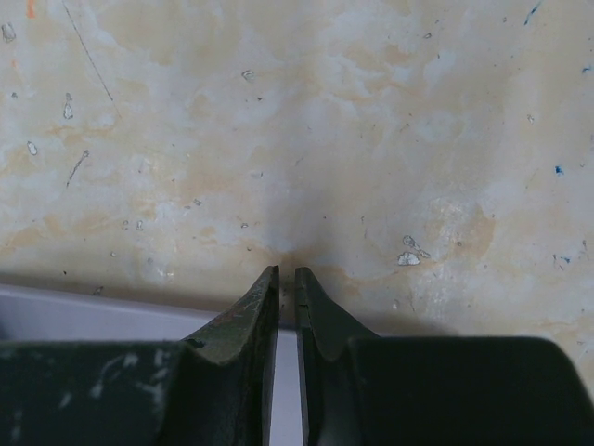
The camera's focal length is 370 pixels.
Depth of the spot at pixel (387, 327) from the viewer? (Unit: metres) Around 0.151 m
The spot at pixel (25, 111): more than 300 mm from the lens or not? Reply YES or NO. NO
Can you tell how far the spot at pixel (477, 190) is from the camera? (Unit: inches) Around 5.4 in
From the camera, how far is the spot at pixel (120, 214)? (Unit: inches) Around 6.2 in
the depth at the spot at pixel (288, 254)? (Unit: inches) Around 5.9 in
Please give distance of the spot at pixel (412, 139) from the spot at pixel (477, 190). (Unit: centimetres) Around 3.1 cm
